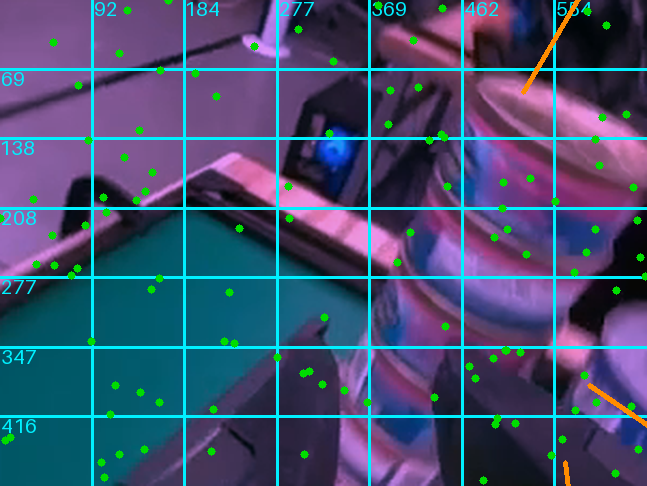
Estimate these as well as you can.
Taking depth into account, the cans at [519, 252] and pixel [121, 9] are 4.25 m apart.
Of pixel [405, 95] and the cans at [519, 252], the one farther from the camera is pixel [405, 95].
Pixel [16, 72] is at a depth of 3.02 m.
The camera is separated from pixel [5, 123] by 2.63 m.
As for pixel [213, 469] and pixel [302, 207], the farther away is pixel [302, 207].
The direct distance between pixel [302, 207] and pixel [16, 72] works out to 2.51 m.
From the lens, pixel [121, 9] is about 4.09 m away.
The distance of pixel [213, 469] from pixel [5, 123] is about 2.87 m.
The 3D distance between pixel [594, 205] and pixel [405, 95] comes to 2.09 m.
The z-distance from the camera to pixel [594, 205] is 0.26 m.
